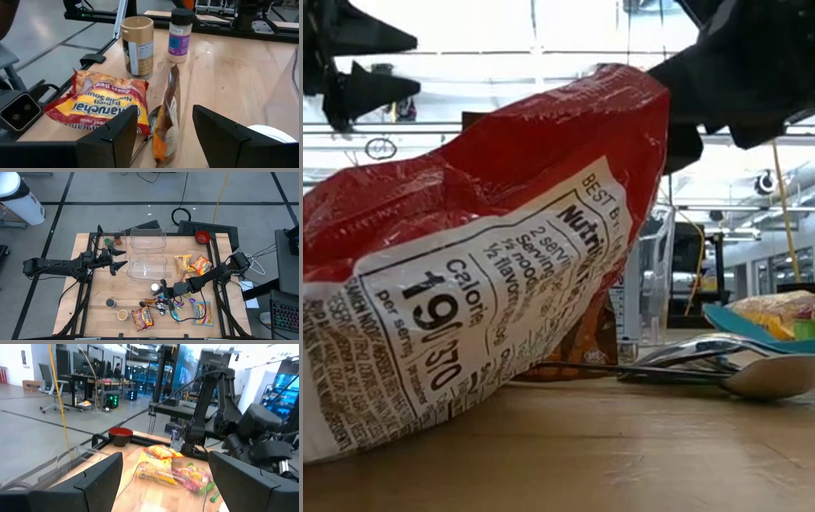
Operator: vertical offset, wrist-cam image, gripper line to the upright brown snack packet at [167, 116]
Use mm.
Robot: down 10
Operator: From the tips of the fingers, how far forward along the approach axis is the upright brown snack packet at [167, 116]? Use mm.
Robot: 7
